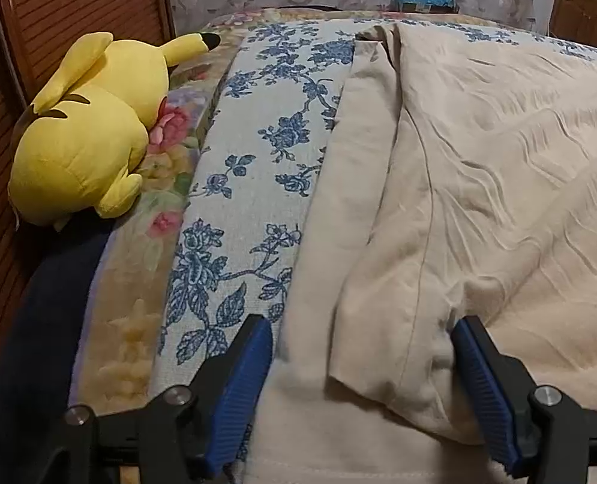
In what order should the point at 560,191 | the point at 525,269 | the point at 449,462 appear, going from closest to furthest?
1. the point at 449,462
2. the point at 525,269
3. the point at 560,191

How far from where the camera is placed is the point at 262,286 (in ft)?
0.47

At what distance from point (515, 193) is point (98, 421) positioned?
178 millimetres

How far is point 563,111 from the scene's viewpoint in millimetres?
194

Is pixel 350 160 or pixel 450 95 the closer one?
pixel 350 160

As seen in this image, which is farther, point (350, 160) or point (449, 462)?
point (350, 160)

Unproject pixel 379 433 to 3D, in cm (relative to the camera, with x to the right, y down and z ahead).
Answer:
(2.1, 5.6, 9.6)

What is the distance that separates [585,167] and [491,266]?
0.11 m

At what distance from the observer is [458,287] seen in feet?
0.37

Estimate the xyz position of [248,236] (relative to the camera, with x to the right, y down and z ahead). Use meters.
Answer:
(-0.022, -0.002, 0.160)

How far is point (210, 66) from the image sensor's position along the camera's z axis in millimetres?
772

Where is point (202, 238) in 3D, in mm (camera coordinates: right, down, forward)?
(-43, -1, 161)

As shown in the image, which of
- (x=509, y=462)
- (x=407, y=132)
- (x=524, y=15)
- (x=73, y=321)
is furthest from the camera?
(x=524, y=15)

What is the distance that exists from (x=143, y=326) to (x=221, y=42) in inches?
34.49

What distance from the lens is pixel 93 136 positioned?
467 millimetres

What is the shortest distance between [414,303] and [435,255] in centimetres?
2.3

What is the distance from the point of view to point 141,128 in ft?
1.83

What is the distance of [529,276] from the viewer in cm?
11.8

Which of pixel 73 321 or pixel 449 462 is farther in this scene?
pixel 73 321

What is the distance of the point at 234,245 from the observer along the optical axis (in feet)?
0.52

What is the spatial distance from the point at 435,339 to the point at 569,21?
242.6 centimetres

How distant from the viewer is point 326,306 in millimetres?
122
